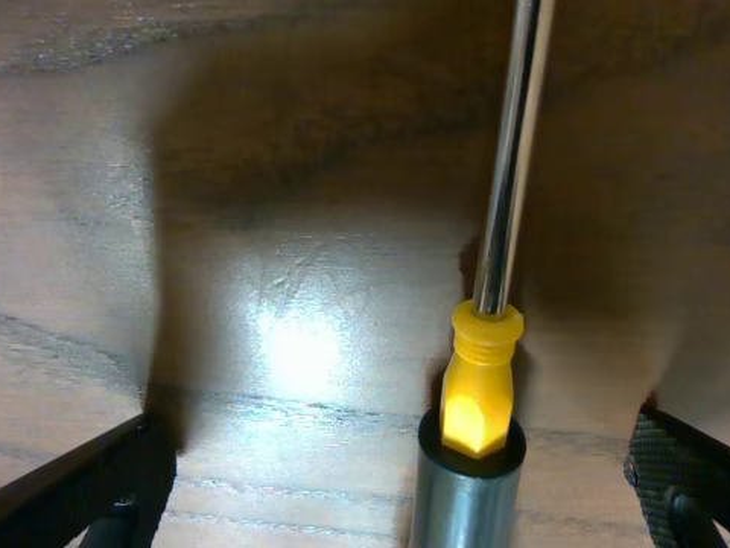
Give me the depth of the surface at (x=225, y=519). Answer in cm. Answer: 11.1
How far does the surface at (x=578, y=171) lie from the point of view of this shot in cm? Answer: 6.9
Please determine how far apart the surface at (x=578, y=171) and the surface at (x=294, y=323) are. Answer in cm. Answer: 5.1
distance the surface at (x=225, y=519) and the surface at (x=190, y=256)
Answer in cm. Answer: 6.6
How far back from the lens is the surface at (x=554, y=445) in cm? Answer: 9.5
